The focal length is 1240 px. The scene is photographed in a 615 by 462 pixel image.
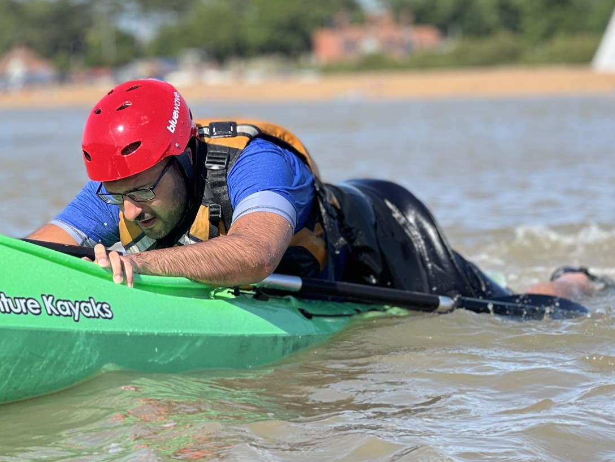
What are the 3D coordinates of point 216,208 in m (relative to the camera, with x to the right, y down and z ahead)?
(-0.34, -0.09, 4.63)

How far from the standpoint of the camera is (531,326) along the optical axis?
572cm

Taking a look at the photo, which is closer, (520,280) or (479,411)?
(479,411)

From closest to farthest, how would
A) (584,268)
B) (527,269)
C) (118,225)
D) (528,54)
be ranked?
(118,225) < (584,268) < (527,269) < (528,54)

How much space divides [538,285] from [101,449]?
313cm

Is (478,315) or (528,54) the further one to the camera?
(528,54)

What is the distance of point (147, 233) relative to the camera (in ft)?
15.5

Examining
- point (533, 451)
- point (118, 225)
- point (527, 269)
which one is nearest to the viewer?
point (533, 451)

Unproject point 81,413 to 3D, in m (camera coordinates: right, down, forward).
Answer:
(-0.78, 0.63, 4.26)

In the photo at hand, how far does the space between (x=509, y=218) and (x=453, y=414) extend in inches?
249

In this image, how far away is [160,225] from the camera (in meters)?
4.63

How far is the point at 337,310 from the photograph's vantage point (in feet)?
18.1

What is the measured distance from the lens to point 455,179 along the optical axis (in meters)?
14.8

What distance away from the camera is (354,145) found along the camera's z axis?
23.7 meters

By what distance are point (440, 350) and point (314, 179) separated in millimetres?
940

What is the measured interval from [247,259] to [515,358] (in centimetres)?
137

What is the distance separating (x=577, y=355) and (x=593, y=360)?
0.41 ft

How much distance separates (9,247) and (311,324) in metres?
1.46

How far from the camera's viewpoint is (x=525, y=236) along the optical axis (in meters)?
9.16

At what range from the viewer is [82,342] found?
14.5 feet

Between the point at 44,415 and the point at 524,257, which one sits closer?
the point at 44,415

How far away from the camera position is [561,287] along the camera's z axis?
250 inches

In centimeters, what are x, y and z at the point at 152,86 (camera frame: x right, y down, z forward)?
(-56, -52, 448)
